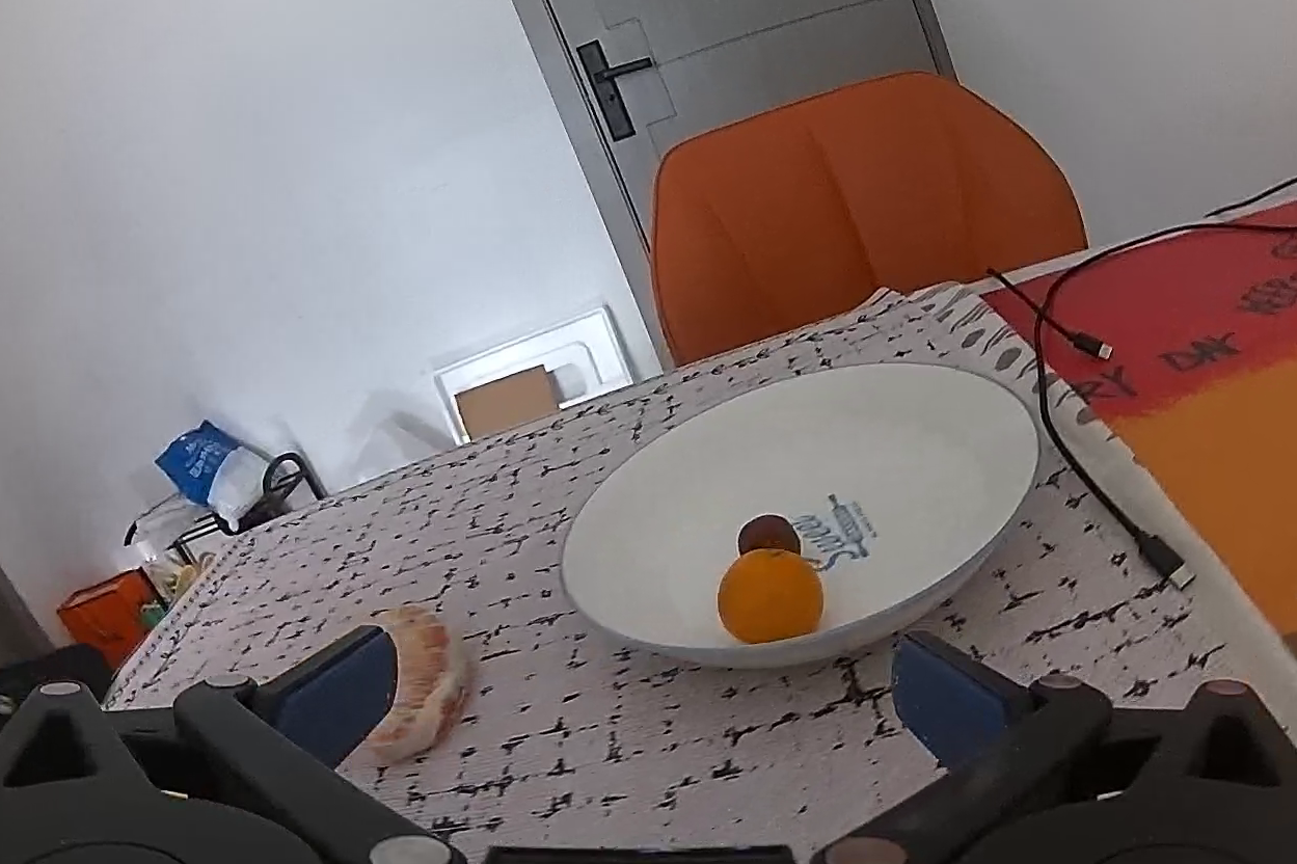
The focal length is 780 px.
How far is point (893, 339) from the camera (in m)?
0.479
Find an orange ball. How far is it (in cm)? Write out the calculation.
Location: (771, 598)
Endpoints: (719, 596), (822, 596)
Span in the image = 822 − 719 = 103 px
True span ≈ 3.7 cm
Depth = focal length × true span / span in the image = 780 × 3.7 / 103 = 28.0 cm
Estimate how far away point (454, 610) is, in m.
0.391
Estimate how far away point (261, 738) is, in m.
0.073
